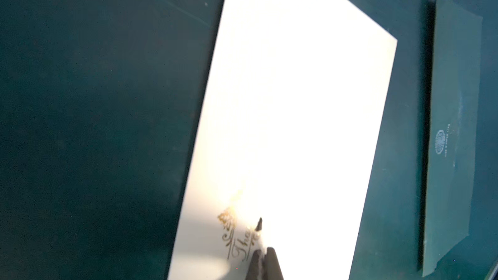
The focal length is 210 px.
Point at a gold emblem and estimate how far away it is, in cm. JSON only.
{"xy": [232, 232], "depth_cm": 9.2}
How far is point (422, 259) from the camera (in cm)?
18.3
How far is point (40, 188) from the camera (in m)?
0.062
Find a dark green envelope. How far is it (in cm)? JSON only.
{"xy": [451, 131], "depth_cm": 19.0}
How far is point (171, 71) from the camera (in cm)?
7.6
